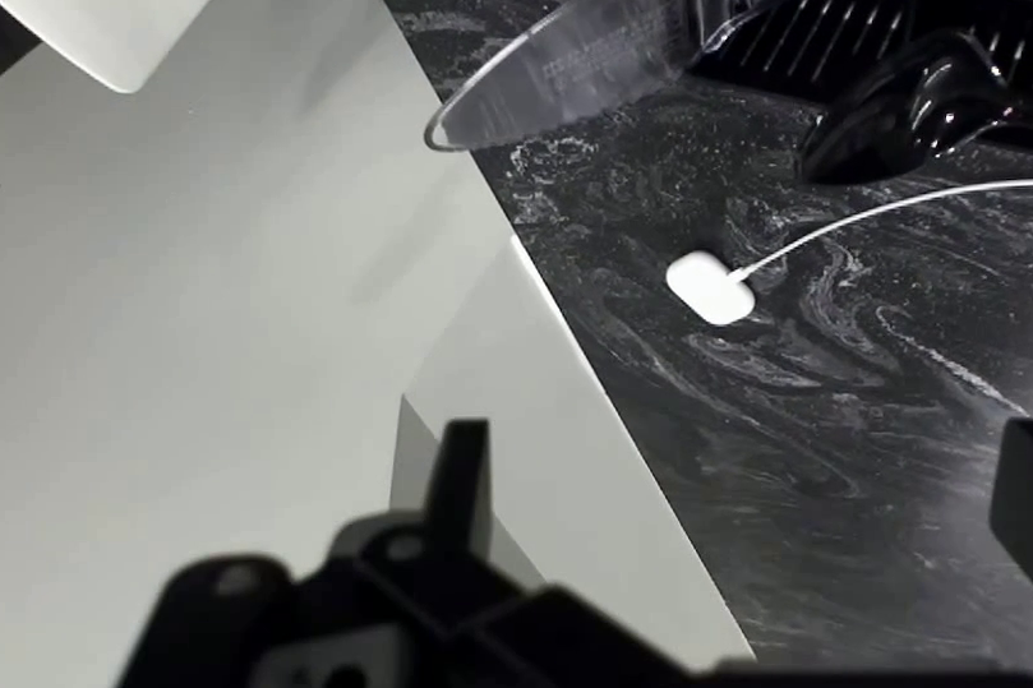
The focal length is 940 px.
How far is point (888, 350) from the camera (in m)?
0.637
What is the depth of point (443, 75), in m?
0.626
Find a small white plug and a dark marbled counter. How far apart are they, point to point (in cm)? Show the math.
Small white plug: pixel (713, 289), depth ≈ 65.0 cm
Dark marbled counter: pixel (824, 501), depth ≈ 83.8 cm
Difference across the image ≈ 22.0 cm
Depth difference = 83.8 − 65.0 = 18.8 cm
Distance = √(difference across the image² + depth difference²) = √(22.0² + 18.8²) = 28.9 cm
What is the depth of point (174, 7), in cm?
89.7
